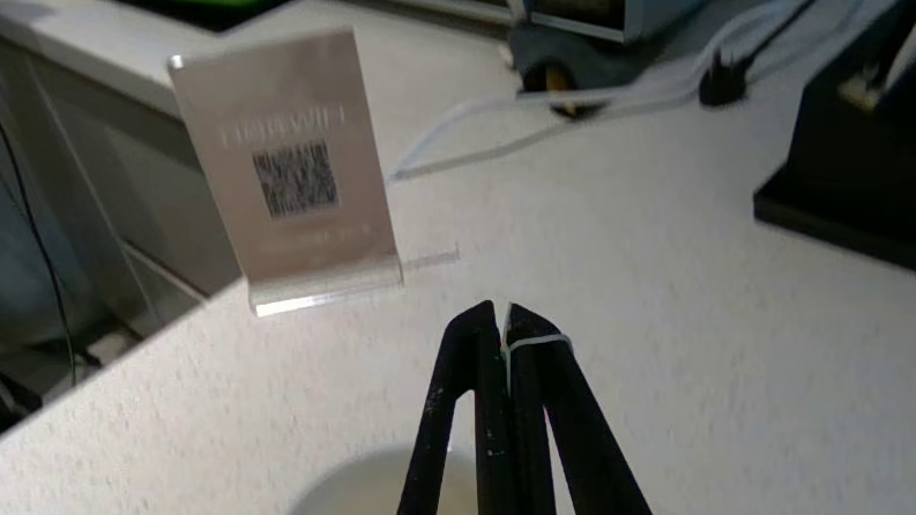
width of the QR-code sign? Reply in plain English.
Roughly 4.1 cm.
